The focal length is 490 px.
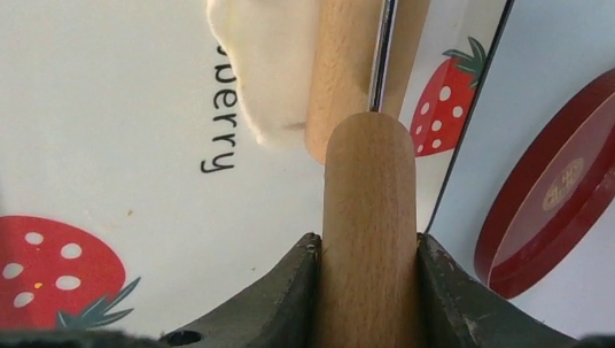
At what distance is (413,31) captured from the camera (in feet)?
0.61

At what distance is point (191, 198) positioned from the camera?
0.748ft

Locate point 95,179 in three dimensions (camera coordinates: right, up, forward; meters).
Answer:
(-0.079, -0.002, 0.196)

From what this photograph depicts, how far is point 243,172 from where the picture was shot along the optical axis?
0.24m

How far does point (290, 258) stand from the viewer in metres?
0.12

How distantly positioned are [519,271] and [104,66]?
0.55m

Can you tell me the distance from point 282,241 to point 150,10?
0.15 meters

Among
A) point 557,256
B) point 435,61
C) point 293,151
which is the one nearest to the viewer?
point 293,151

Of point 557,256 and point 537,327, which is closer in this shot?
point 537,327

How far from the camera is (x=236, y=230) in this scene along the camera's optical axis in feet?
0.85

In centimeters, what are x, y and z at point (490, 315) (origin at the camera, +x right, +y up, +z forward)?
(3.1, -2.4, 7.9)

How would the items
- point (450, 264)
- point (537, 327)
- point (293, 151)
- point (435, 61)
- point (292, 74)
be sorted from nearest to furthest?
point (537, 327)
point (450, 264)
point (292, 74)
point (293, 151)
point (435, 61)

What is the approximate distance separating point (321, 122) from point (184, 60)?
0.191ft

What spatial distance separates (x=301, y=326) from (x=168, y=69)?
0.13 meters

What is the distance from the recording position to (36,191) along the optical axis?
0.18m

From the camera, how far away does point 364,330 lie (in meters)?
0.10

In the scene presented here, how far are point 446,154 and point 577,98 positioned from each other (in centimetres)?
18.6

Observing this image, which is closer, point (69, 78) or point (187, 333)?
point (187, 333)

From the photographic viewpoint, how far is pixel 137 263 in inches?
9.10

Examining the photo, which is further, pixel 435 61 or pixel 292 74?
pixel 435 61

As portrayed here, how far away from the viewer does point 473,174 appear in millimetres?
384

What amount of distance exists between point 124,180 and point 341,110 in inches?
3.54

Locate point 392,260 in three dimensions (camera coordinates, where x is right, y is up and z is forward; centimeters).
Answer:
(2.1, -2.1, 11.7)
